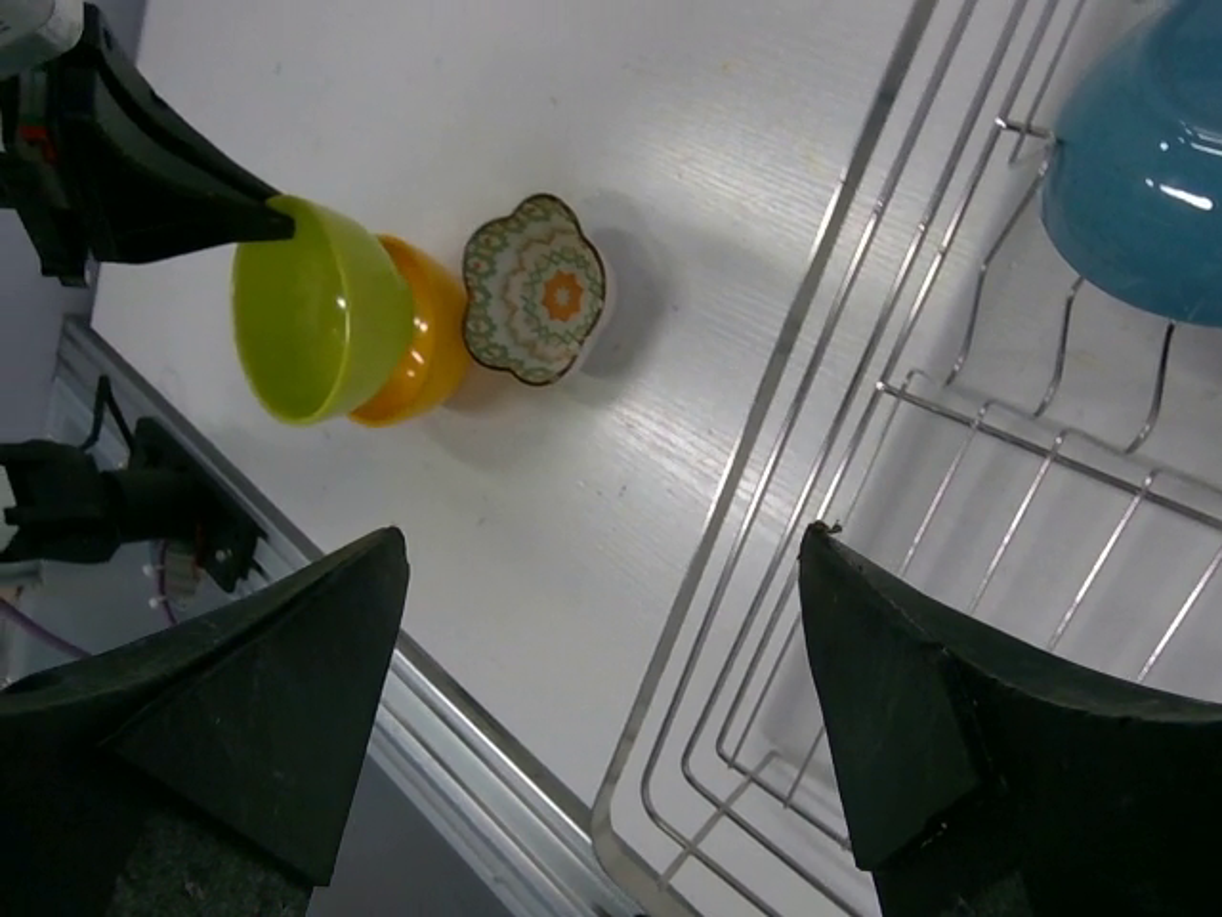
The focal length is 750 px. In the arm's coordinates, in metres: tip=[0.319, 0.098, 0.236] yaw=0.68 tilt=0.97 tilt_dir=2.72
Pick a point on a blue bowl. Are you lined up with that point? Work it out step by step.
Blue bowl: pixel (1135, 172)
Going straight down, the gripper lands at: (891, 478)
Offset right in the picture ~ 0.087 m
Offset up in the picture ~ 0.093 m
Picture right, in the arm's axes = (cos(yaw), sin(yaw)) = (cos(0.68), sin(0.68)) = (0.778, 0.629)
Picture up, in the arm's axes = (-sin(yaw), cos(yaw)) = (-0.629, 0.778)
Move = offset right * picture right + offset up * picture up = 0.087 * (0.778, 0.629) + 0.093 * (-0.629, 0.778) = (0.009, 0.127) m
New position = tip + move = (0.319, 0.098) + (0.009, 0.127) = (0.328, 0.225) m
Distance to move = sqrt(0.009**2 + 0.127**2) = 0.127 m
Lined up (within 0.02 m)? 0.127 >= 0.02, so no
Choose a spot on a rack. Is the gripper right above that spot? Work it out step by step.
Rack: pixel (1007, 430)
Going straight down, the gripper lands at: (891, 478)
Offset right in the picture ~ 0.046 m
Offset up in the picture ~ 0.022 m
Picture right, in the arm's axes = (cos(yaw), sin(yaw)) = (cos(0.68), sin(0.68)) = (0.778, 0.629)
Picture up, in the arm's axes = (-sin(yaw), cos(yaw)) = (-0.629, 0.778)
Move = offset right * picture right + offset up * picture up = 0.046 * (0.778, 0.629) + 0.022 * (-0.629, 0.778) = (0.022, 0.046) m
New position = tip + move = (0.319, 0.098) + (0.022, 0.046) = (0.341, 0.144) m
Distance to move = sqrt(0.022**2 + 0.046**2) = 0.051 m
Lined up (within 0.02 m)? 0.051 >= 0.02, so no
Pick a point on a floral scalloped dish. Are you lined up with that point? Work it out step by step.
Floral scalloped dish: pixel (531, 272)
Going straight down, the gripper lands at: (891, 478)
Offset right in the picture ~ -0.199 m
Offset up in the picture ~ 0.110 m
Picture right, in the arm's axes = (cos(yaw), sin(yaw)) = (cos(0.68), sin(0.68)) = (0.778, 0.629)
Picture up, in the arm's axes = (-sin(yaw), cos(yaw)) = (-0.629, 0.778)
Move = offset right * picture right + offset up * picture up = -0.199 * (0.778, 0.629) + 0.110 * (-0.629, 0.778) = (-0.224, -0.040) m
New position = tip + move = (0.319, 0.098) + (-0.224, -0.040) = (0.095, 0.058) m
Distance to move = sqrt((-0.224)**2 + (-0.040)**2) = 0.228 m
Lined up (within 0.02 m)? 0.228 >= 0.02, so no
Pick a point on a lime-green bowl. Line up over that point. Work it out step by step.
Lime-green bowl: pixel (319, 297)
Going straight down, the gripper lands at: (891, 478)
Offset right in the picture ~ -0.278 m
Offset up in the picture ~ 0.091 m
Picture right, in the arm's axes = (cos(yaw), sin(yaw)) = (cos(0.68), sin(0.68)) = (0.778, 0.629)
Picture up, in the arm's axes = (-sin(yaw), cos(yaw)) = (-0.629, 0.778)
Move = offset right * picture right + offset up * picture up = -0.278 * (0.778, 0.629) + 0.091 * (-0.629, 0.778) = (-0.274, -0.104) m
New position = tip + move = (0.319, 0.098) + (-0.274, -0.104) = (0.045, -0.006) m
Distance to move = sqrt((-0.274)**2 + (-0.104)**2) = 0.293 m
Lined up to begin with (within 0.02 m)? 0.293 >= 0.02, so no
